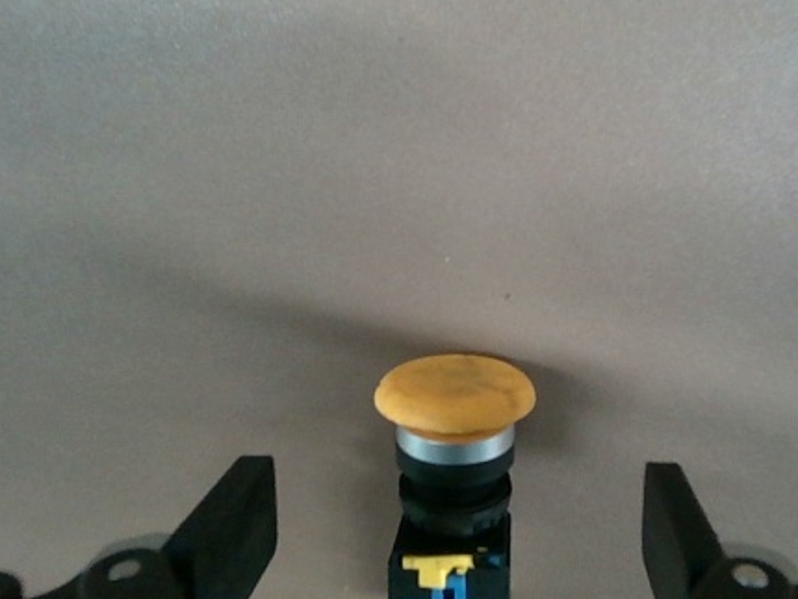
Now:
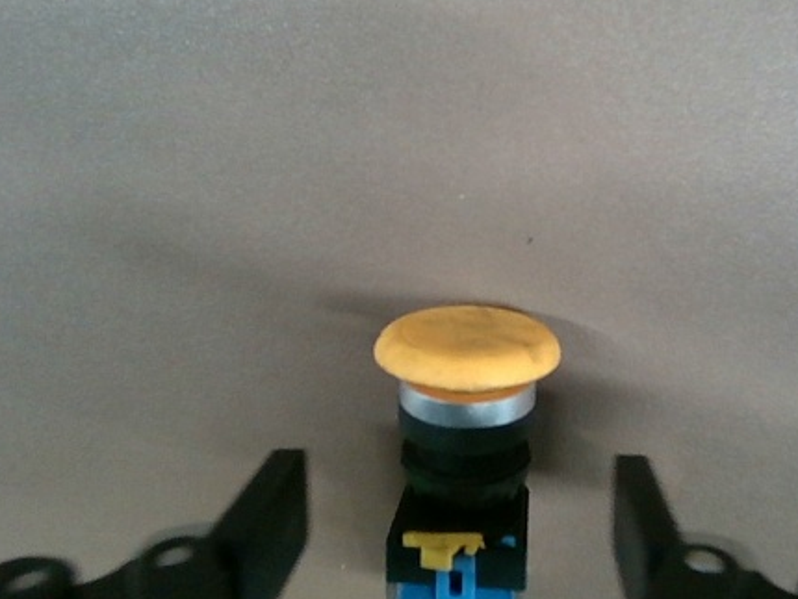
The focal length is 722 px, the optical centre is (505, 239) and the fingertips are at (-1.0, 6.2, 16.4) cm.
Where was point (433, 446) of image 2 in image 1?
[427, 480]
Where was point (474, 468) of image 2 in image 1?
[463, 498]
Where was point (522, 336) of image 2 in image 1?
[503, 383]
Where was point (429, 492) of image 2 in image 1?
[424, 520]
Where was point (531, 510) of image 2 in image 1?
[513, 532]
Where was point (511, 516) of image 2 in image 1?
[496, 539]
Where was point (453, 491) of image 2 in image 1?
[445, 519]
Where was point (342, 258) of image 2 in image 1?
[330, 284]
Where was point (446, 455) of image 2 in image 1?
[438, 488]
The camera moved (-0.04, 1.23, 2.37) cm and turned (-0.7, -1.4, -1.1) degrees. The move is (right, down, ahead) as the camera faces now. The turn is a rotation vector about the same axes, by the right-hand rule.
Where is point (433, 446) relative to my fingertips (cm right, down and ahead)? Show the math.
Same point in image 1: (427, 480)
Lens distortion: small, but the parallax is too slight for a reliable depth
Depth ≈ 14.4 cm
Right of the camera = (x − centre x) × depth ÷ focal length = (433 − 505) × 14.4 ÷ 722 = -1.4 cm
Down from the camera = (y − centre y) × depth ÷ focal length = (446 − 239) × 14.4 ÷ 722 = 4.1 cm
From the fingertips = (right, down, depth) − fingertips = (-1.4, 4.1, 14.4) − (-1.0, 6.2, 16.4) = (-0.4, -2.1, -2.0) cm
If I closed now, would that point be between the fingertips? no
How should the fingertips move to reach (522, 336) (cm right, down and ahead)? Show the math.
Same point in image 1: (503, 383)
Lens distortion: small
Corrected for the turn = (503, 383) rotated by (0.7, 1.4, 1.1) degrees = (518, 374)
Shift in y = 374 − 336 = 38 px
Pixels from centre = 374 − 239 = 135 px
Depth = (focal length × move down − pixels from centre × move ahead) ÷ shift = (722 × 1.23 − 135 × 2.37) ÷ 38 = (888.06 − 319.95) ÷ 38 = 568.11 ÷ 38 = 15.0 cm
Right of the camera = (x − centre x) × depth ÷ focal length = (522 − 505) × 15.0 ÷ 722 = 0.4 cm
Down from the camera = (y − centre y) × depth ÷ focal length = (336 − 239) × 15.0 ÷ 722 = 2.0 cm
From the fingertips = (right, down, depth) − fingertips = (0.4, 2.0, 15.0) − (-1.0, 6.2, 16.4) = (1.4, -4.2, -1.4) cm
If I closed now, would that point be between the fingertips? no
